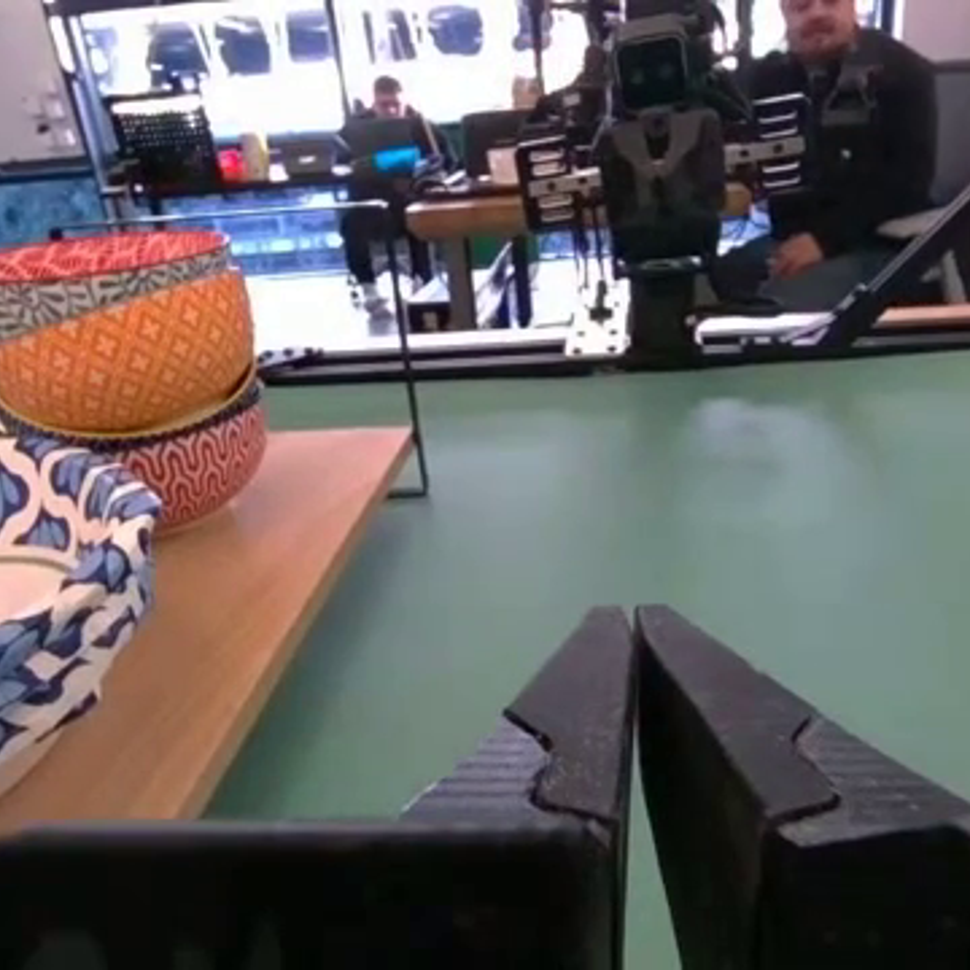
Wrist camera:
Query: Tell me how long the yellow-orange bowl at (141, 362) is, end to end. [mm] A rough figure will do. Say it as you would aloud.
Result: one hundred eight millimetres
Query: The yellow-orange bowl at (141, 362): how wide, in mm? A rough figure will do. Say it as you would aloud.
Result: fifty-five millimetres
